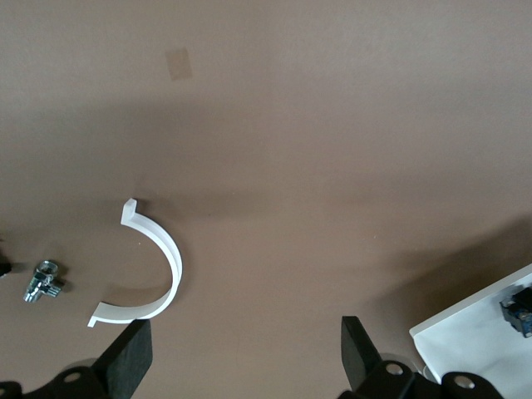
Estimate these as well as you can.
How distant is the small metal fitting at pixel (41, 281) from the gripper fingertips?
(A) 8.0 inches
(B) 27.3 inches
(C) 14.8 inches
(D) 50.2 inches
C
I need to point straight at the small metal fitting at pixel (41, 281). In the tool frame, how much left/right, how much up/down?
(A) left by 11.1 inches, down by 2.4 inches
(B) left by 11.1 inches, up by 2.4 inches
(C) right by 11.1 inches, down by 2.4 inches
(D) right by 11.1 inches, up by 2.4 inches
A
